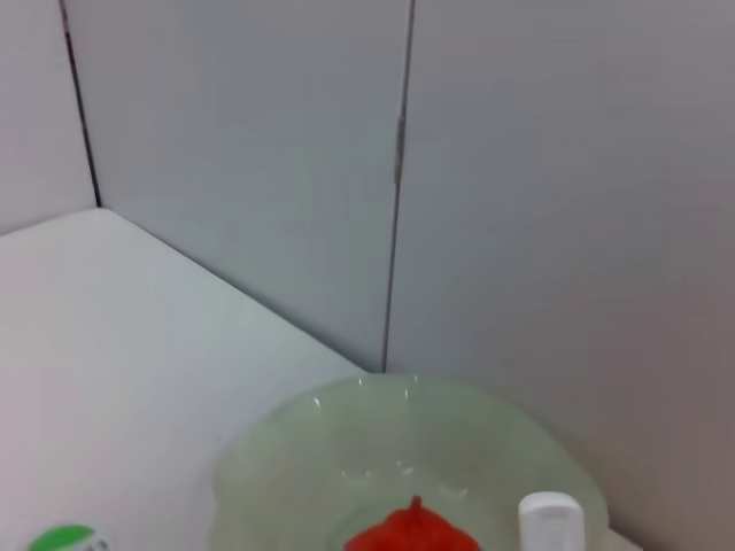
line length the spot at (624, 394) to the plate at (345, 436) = 17cm
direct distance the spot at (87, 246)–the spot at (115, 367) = 20cm
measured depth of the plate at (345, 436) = 45cm
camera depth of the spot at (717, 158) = 32cm
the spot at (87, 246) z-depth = 70cm
